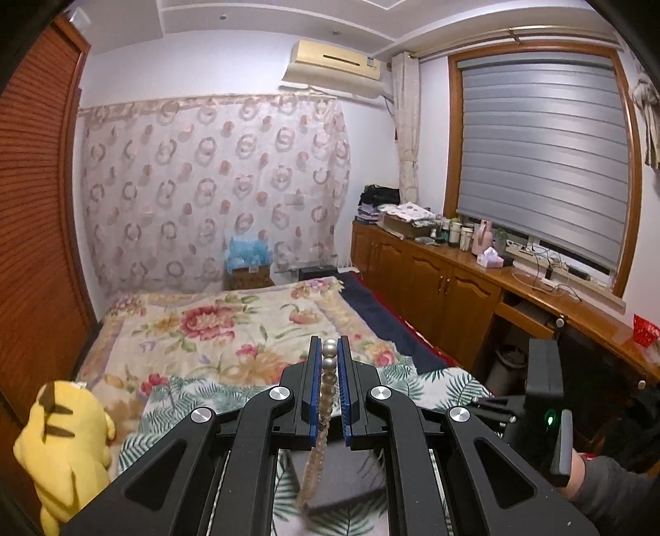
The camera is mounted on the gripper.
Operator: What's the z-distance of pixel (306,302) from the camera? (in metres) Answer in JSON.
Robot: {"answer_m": 1.34}
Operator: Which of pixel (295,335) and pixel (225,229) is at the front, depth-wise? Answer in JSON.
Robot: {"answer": "pixel (295,335)"}
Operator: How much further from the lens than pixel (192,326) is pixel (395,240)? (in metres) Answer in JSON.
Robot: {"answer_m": 0.83}
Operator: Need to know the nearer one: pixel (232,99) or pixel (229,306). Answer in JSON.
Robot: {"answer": "pixel (229,306)"}
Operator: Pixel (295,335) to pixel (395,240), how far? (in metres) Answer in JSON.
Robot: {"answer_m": 1.17}
